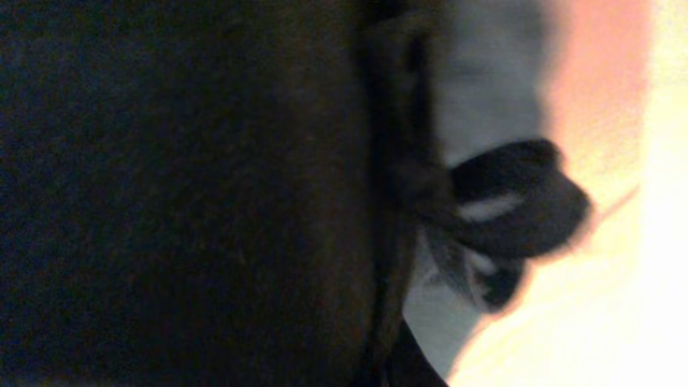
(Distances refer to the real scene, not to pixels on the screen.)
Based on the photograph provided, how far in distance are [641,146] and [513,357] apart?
0.23 meters

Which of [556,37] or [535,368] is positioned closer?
[556,37]

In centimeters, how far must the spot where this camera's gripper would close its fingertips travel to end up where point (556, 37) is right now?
27.3

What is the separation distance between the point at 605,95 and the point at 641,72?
0.153ft

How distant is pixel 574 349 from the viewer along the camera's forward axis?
1.160ft

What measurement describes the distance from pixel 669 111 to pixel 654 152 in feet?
0.13

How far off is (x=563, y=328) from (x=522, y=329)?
0.06 metres

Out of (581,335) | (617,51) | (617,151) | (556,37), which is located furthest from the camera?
(581,335)

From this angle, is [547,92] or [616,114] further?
[616,114]

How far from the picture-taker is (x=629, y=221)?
342mm

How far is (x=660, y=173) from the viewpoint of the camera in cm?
34.4

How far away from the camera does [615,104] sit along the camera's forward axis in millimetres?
298

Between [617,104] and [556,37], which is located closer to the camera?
[556,37]

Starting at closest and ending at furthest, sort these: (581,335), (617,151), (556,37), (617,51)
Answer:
(556,37) → (617,51) → (617,151) → (581,335)

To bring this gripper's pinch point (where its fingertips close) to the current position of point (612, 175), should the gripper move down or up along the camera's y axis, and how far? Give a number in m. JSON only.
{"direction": "up", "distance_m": 0.050}

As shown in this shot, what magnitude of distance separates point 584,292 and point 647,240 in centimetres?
9.8

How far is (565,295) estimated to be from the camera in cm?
32.9

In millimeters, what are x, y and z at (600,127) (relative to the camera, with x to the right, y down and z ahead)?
(223, -56, 297)

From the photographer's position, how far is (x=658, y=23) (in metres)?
0.29

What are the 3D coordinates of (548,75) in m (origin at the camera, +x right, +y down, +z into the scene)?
(0.158, -0.088, 0.262)

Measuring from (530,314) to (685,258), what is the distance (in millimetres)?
242

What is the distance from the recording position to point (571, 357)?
354mm

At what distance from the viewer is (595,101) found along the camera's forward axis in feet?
0.94

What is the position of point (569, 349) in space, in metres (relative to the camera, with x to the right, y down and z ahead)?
(0.231, 0.160, 0.349)

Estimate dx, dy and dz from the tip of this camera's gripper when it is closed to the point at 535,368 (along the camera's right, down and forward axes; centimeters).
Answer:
(18.9, 13.6, 23.9)

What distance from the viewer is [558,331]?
33.7 cm
